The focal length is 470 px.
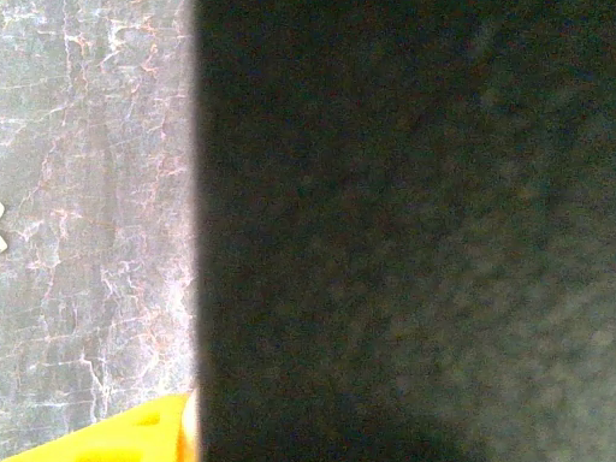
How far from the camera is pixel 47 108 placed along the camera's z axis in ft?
0.971

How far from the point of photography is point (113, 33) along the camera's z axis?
0.314 m

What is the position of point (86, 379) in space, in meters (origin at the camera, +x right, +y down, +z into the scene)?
(-0.121, 0.081, 0.253)

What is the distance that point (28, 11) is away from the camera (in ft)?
1.033

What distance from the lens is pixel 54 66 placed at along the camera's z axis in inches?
12.00

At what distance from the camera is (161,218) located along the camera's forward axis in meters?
0.281

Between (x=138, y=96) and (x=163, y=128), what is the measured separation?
0.092 ft

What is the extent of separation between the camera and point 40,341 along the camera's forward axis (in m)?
0.257

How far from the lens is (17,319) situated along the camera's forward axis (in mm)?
259

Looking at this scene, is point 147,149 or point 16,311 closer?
point 16,311

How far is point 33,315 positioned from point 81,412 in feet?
0.200

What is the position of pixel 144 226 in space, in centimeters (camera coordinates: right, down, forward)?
(-9.7, -0.2, 27.9)

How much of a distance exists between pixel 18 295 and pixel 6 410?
0.062 meters

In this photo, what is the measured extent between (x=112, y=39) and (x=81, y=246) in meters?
0.143

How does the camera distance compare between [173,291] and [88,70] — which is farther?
[88,70]

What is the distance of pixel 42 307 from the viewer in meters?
0.262

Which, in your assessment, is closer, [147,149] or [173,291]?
[173,291]

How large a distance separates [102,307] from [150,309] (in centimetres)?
2.7

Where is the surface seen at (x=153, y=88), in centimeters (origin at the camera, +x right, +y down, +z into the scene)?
(-10.1, -9.3, 30.5)

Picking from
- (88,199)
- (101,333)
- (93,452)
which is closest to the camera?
(93,452)

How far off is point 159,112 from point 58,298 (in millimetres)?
129

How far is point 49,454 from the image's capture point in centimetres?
6.8

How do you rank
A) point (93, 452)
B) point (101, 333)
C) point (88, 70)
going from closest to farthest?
point (93, 452), point (101, 333), point (88, 70)
